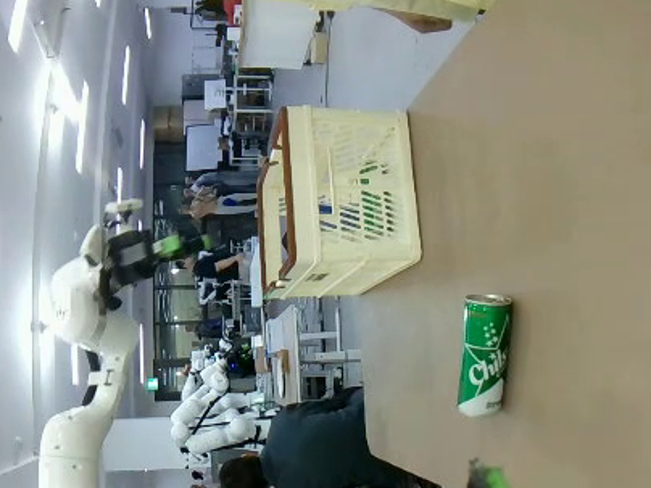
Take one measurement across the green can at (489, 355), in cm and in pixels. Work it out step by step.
True size ≈ 4.9 cm
Edge pixels: (462, 354), (506, 357)
Size in pixels = √((506 - 462)² + (357 - 354)²) = 44 px
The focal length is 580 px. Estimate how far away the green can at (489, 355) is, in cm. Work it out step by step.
Depth = focal length · true size / size in pixels = 580 · 4.9 / 44 = 64.6 cm
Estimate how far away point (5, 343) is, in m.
3.187
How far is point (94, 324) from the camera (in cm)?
99.8
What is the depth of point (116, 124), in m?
4.936
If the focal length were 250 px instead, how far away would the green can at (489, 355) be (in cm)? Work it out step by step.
Depth = focal length · true size / size in pixels = 250 · 4.9 / 44 = 27.8 cm
